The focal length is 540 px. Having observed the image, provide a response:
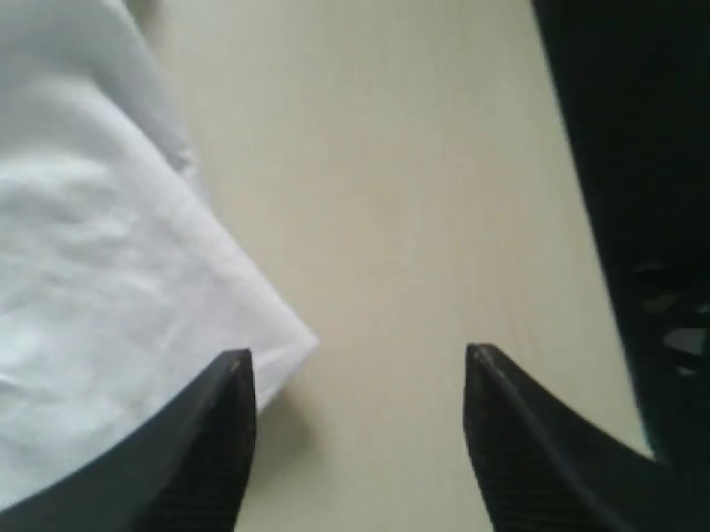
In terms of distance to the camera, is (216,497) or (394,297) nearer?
(216,497)

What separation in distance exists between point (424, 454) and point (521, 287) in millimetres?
68

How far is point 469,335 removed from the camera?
0.190 metres

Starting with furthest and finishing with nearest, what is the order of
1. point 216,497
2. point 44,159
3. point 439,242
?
point 439,242
point 44,159
point 216,497

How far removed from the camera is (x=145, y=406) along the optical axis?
16.1cm

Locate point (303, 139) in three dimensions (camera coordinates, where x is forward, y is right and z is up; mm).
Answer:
(193, -18, 36)

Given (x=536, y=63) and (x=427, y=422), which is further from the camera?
(x=536, y=63)

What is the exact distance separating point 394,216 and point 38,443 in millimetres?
128

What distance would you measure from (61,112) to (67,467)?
10.6 cm

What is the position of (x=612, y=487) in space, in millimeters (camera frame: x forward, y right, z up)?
(66, 31, -30)

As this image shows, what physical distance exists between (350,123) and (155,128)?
6.6cm

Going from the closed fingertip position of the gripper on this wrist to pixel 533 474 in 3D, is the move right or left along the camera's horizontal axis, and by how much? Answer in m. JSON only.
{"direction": "right", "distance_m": 0.025}

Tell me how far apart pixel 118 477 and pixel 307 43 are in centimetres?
16.7

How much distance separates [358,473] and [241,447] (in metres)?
0.080

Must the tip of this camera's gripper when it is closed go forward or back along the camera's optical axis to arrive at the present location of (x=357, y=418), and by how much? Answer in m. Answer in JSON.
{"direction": "forward", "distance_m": 0.057}

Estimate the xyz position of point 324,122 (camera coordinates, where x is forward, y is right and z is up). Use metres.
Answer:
(0.196, -0.010, 0.043)

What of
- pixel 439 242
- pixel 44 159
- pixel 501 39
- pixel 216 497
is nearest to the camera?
pixel 216 497

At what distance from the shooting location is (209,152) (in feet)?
0.607

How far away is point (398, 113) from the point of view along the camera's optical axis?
203 mm

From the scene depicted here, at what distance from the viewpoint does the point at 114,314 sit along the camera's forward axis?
0.543ft

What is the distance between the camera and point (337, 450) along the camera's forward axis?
17.4cm

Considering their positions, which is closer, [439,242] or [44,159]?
[44,159]

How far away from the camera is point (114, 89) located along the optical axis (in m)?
0.179

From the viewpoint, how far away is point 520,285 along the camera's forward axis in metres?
0.197

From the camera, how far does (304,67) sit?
199 millimetres

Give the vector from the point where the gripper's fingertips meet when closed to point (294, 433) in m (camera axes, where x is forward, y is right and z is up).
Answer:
(0.053, -0.020, -0.029)

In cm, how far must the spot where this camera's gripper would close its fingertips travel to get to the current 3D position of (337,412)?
6.1
